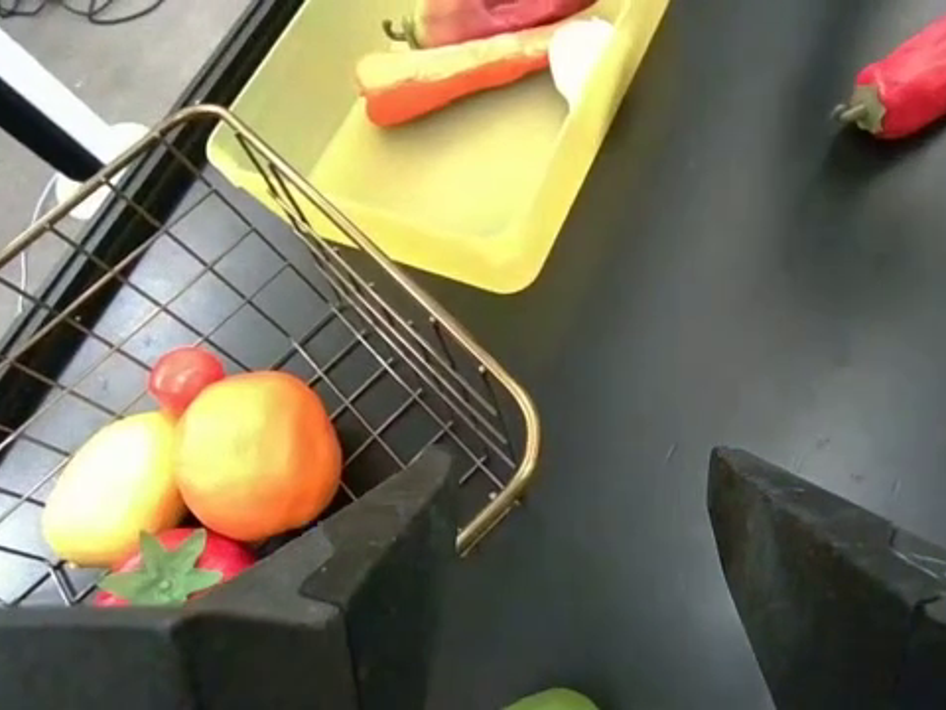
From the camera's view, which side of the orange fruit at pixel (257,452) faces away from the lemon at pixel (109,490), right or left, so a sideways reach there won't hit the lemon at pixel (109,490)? right
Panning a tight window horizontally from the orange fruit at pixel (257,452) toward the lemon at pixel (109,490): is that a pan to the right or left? left
